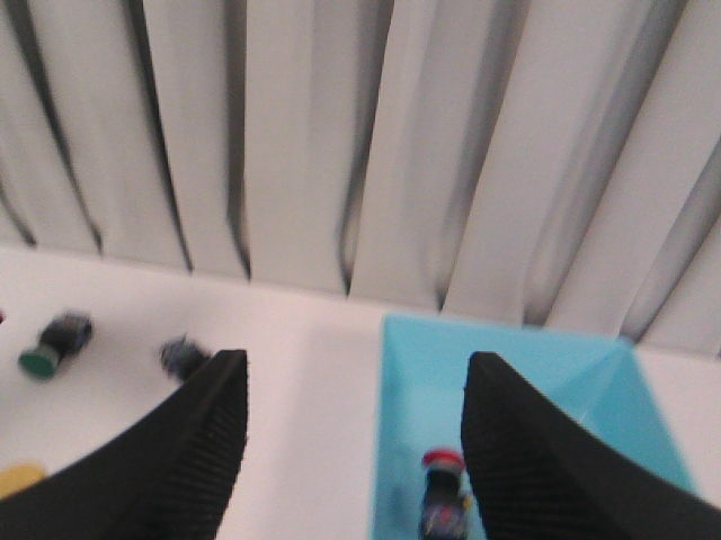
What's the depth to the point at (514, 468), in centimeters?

It's about 8.7 cm away.

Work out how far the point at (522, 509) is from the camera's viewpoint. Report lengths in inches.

It's about 3.3 in away.

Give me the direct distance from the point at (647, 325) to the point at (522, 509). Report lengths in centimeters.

Straight line: 66.3 cm.

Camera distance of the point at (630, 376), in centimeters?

I'd estimate 51.3 cm.

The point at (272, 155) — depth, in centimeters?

Roughly 56.3 cm from the viewpoint.

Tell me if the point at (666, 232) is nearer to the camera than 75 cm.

yes

